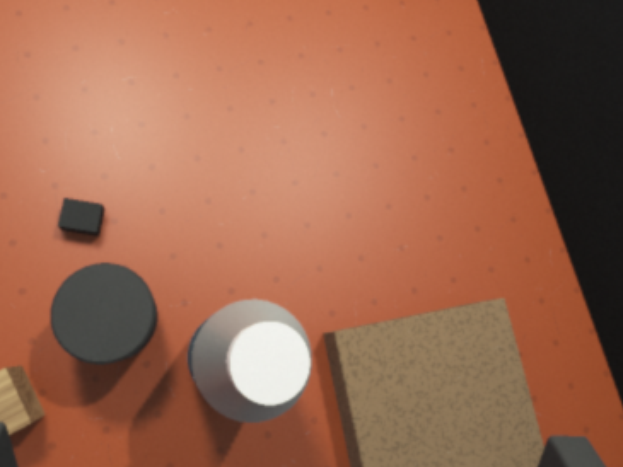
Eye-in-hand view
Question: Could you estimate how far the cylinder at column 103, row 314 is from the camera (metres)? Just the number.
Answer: 0.255

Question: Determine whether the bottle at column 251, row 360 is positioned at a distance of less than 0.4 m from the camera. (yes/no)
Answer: yes

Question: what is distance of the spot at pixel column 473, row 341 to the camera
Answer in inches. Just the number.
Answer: 13.2

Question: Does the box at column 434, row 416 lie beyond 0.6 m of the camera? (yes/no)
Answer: no

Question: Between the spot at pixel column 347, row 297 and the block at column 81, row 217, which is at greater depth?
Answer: spot at pixel column 347, row 297

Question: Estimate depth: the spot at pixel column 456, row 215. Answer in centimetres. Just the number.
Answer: 38.1

